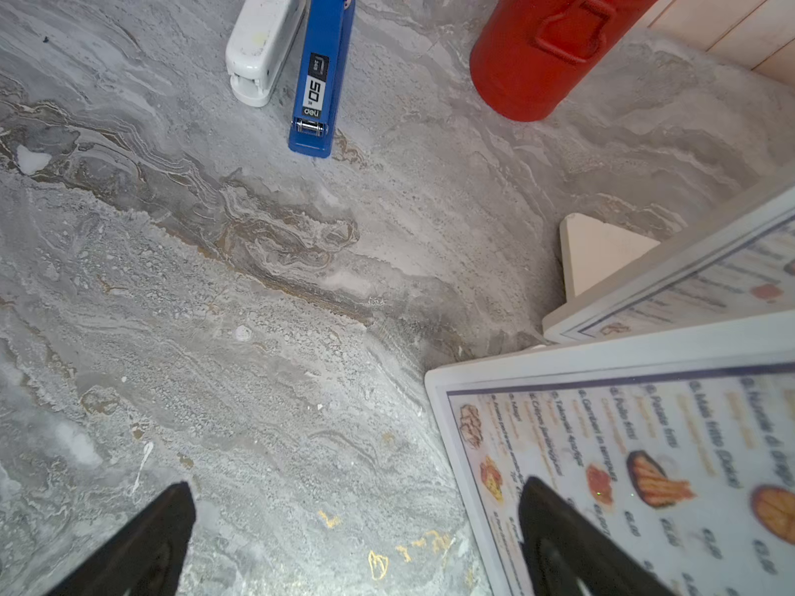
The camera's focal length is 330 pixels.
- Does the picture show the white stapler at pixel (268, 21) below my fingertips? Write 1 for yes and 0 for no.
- 0.
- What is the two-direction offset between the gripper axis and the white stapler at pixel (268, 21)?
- You'd go 0.058 m to the left and 0.146 m up.
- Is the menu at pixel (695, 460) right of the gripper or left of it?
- That's right.
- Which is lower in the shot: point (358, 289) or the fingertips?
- The fingertips are lower in the shot.
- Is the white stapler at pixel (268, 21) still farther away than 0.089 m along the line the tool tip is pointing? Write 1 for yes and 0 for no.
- 1
